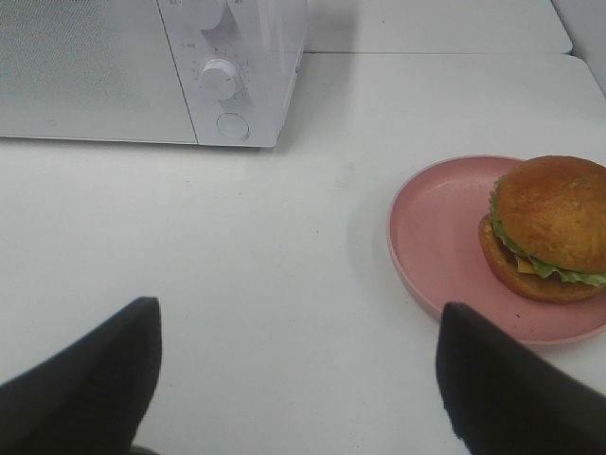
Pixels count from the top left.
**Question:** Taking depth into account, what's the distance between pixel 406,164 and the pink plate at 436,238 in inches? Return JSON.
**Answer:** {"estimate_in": 4.3}

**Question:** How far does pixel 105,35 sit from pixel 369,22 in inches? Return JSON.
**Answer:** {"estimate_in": 16.8}

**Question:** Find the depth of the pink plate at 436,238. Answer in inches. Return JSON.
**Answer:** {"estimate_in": 17.4}

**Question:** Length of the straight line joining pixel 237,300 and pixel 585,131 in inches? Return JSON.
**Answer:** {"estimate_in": 16.9}

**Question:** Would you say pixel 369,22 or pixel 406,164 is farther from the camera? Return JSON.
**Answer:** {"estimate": "pixel 369,22"}

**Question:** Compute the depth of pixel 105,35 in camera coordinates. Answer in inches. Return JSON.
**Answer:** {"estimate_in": 18.1}

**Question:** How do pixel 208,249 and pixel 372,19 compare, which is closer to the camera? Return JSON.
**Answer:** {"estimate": "pixel 208,249"}

